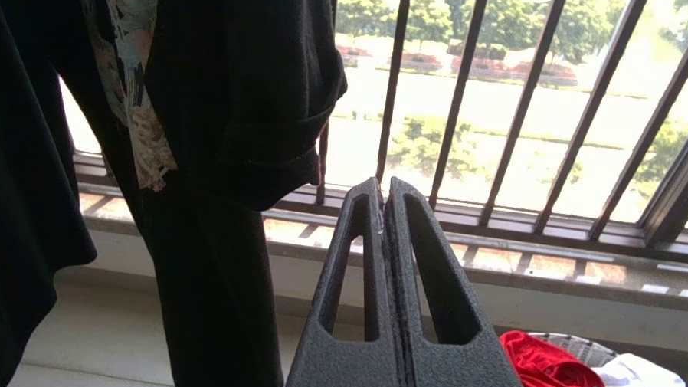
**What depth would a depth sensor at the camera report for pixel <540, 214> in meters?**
1.127

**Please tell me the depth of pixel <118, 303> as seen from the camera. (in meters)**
1.266

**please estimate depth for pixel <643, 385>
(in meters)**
0.833

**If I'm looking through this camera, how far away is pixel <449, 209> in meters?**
1.167

